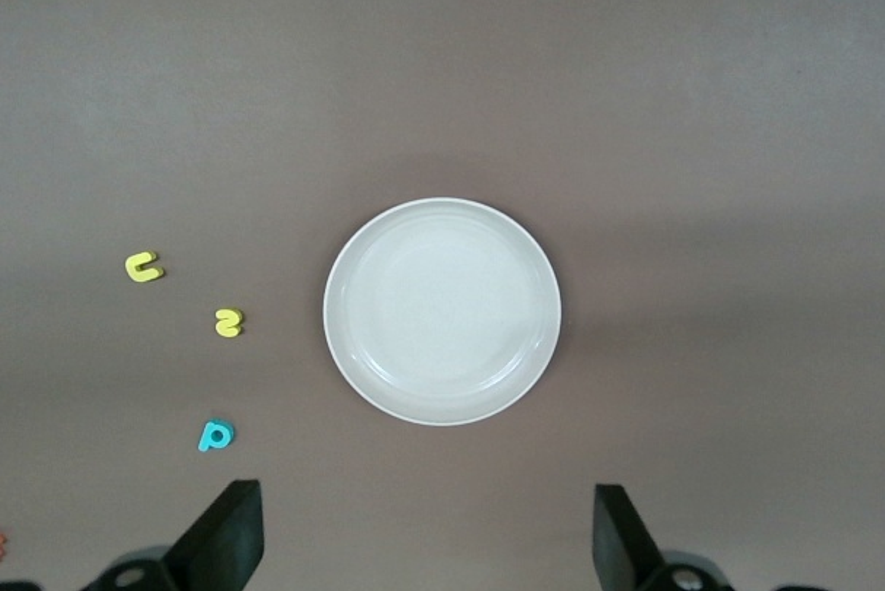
- TCP approach offset of the plate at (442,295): 13 inches.
- Wrist-cam up/down from the gripper axis toward the plate: Up.
